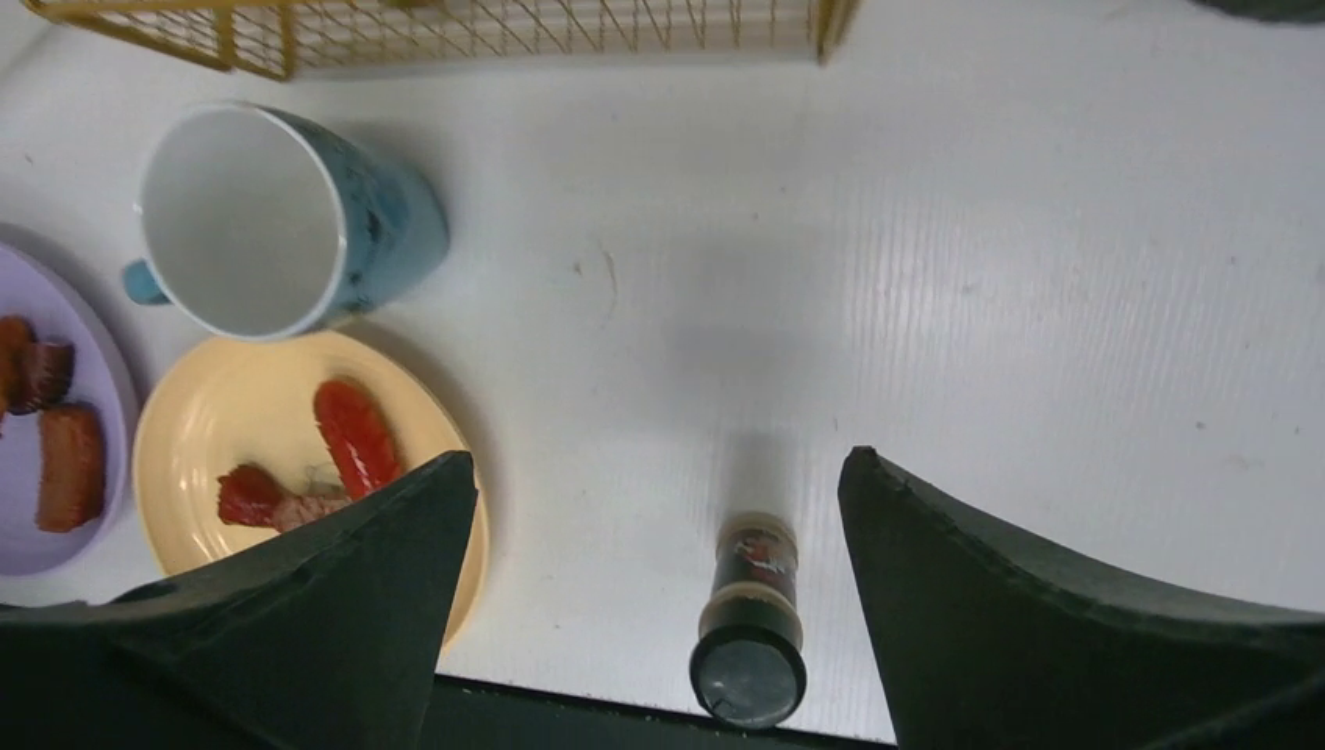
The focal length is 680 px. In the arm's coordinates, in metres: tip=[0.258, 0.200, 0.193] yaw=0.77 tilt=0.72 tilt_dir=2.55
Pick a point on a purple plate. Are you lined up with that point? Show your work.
Purple plate: at (39, 297)
Spot straight below the gripper: (727, 354)
Offset right in the picture ≈ -0.374 m
Offset up in the picture ≈ 0.024 m
Picture right, in the arm's axes = (cos(yaw), sin(yaw)) = (cos(0.77), sin(0.77)) = (0.718, 0.696)
Picture up, in the arm's axes = (-sin(yaw), cos(yaw)) = (-0.696, 0.718)
Move = offset right · picture right + offset up · picture up = -0.374 · (0.718, 0.696) + 0.024 · (-0.696, 0.718) = (-0.285, -0.243) m
Target = tip + move = (0.258, 0.200) + (-0.285, -0.243) = (-0.027, -0.043) m
Length of the move = √((-0.285)² + (-0.243)²) = 0.375 m
Lined up (within 0.02 m)? 0.375 ≥ 0.02, so no
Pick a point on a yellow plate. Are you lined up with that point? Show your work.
Yellow plate: at (227, 413)
Spot straight below the gripper: (727, 354)
Offset right in the picture ≈ -0.265 m
Offset up in the picture ≈ -0.036 m
Picture right, in the arm's axes = (cos(yaw), sin(yaw)) = (cos(0.77), sin(0.77)) = (0.718, 0.696)
Picture up, in the arm's axes = (-sin(yaw), cos(yaw)) = (-0.696, 0.718)
Move = offset right · picture right + offset up · picture up = -0.265 · (0.718, 0.696) + (-0.036) · (-0.696, 0.718) = (-0.165, -0.210) m
Target = tip + move = (0.258, 0.200) + (-0.165, -0.210) = (0.093, -0.010) m
Length of the move = √((-0.165)² + (-0.210)²) = 0.267 m
Lined up (within 0.02 m)? 0.267 ≥ 0.02, so no
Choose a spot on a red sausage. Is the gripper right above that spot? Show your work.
Red sausage: at (352, 422)
Spot straight below the gripper: (727, 354)
Offset right in the picture ≈ -0.180 m
Offset up in the picture ≈ -0.035 m
Picture right, in the arm's axes = (cos(yaw), sin(yaw)) = (cos(0.77), sin(0.77)) = (0.718, 0.696)
Picture up, in the arm's axes = (-sin(yaw), cos(yaw)) = (-0.696, 0.718)
Move = offset right · picture right + offset up · picture up = -0.180 · (0.718, 0.696) + (-0.035) · (-0.696, 0.718) = (-0.105, -0.150) m
Target = tip + move = (0.258, 0.200) + (-0.105, -0.150) = (0.153, 0.050) m
Length of the move = √((-0.105)² + (-0.150)²) = 0.183 m
Lined up (within 0.02 m)? 0.183 ≥ 0.02, so no
